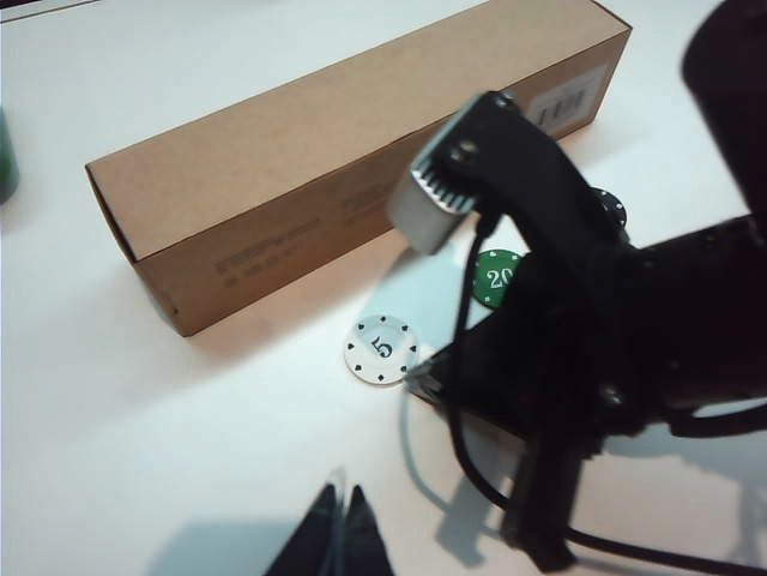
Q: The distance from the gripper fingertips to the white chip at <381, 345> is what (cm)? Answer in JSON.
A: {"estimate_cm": 18.5}
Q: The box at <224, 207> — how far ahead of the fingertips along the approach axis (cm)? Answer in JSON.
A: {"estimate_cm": 15.9}
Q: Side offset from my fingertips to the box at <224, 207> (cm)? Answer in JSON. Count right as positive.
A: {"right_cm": -6.6}
